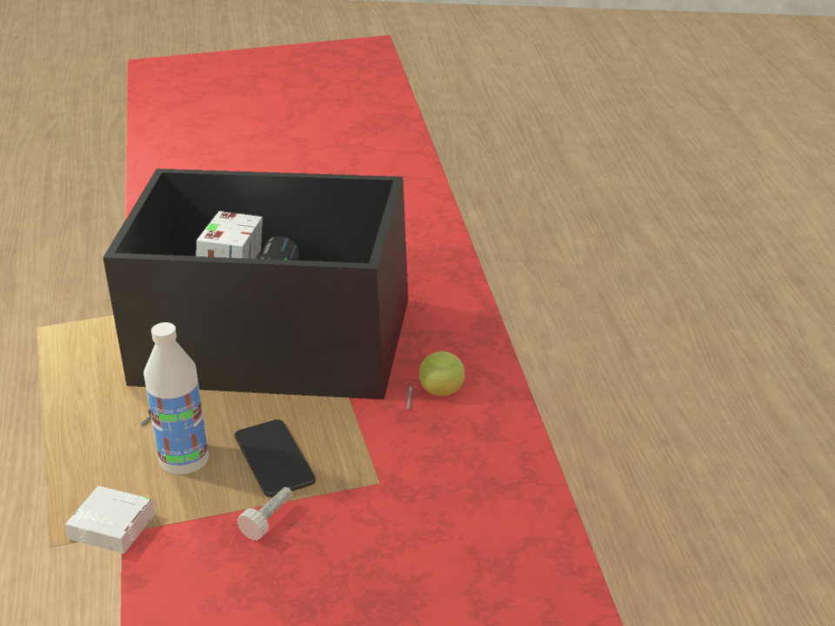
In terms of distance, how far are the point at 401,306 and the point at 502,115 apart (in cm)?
257.6

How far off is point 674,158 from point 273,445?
2.69 metres

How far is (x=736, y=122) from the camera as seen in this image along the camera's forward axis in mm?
4503

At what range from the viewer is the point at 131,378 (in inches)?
79.74

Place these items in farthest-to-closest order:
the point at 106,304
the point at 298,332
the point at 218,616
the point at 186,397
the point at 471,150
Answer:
1. the point at 471,150
2. the point at 106,304
3. the point at 298,332
4. the point at 186,397
5. the point at 218,616

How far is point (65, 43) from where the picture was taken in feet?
17.15

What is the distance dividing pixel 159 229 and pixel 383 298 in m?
0.40

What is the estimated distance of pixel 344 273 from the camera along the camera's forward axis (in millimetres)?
1876

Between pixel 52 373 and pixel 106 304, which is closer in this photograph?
pixel 52 373

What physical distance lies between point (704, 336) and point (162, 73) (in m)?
1.49

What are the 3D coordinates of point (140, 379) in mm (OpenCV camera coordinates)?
(-402, 96, 2024)

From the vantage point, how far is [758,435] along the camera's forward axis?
3182mm

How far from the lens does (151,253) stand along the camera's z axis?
2.08 meters

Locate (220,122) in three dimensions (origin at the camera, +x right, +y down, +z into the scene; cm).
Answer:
(-38.9, -37.7, 275.6)

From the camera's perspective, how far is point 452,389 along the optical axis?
1.97 meters

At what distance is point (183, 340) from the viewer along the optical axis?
1.97 meters
